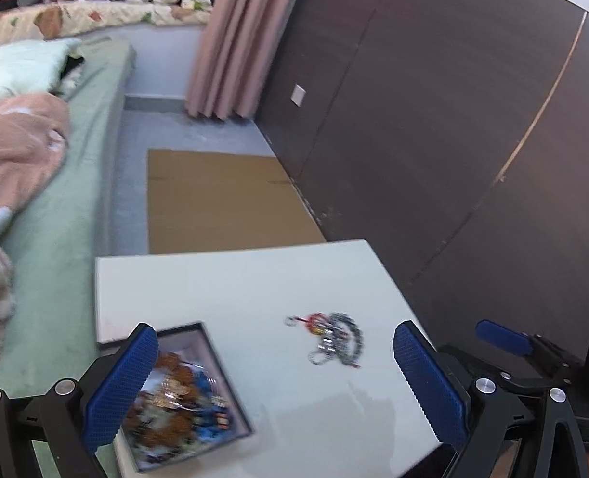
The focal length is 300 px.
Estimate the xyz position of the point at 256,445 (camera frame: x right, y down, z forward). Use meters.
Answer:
(-0.034, 0.206, 0.241)

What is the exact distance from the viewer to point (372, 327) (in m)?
0.402

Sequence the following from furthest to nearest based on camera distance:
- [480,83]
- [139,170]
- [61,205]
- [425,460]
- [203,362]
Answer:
[139,170]
[480,83]
[61,205]
[425,460]
[203,362]

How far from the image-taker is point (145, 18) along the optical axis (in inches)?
42.13

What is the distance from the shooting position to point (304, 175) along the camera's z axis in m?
1.343

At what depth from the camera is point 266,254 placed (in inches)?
16.87

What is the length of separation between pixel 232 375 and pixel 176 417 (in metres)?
0.084

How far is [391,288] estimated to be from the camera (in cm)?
47.2

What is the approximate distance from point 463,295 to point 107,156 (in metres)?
0.944

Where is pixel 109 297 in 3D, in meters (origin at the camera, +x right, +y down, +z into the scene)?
(-0.210, 0.068, 0.287)

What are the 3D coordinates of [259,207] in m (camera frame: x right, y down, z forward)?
(-0.143, -0.129, 1.217)

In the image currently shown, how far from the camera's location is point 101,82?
0.662m

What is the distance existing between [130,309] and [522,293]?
0.781 meters

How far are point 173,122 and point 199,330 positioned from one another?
1.549m

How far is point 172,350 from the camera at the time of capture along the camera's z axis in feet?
0.853

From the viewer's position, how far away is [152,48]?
48.21 inches

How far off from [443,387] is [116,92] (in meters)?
0.971

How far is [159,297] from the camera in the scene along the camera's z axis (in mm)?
316

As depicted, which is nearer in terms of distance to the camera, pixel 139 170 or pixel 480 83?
pixel 480 83

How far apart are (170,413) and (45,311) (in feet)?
0.614

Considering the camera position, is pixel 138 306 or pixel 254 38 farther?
pixel 254 38

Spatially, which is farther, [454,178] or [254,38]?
[254,38]

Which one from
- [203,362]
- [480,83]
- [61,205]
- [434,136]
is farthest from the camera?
[434,136]
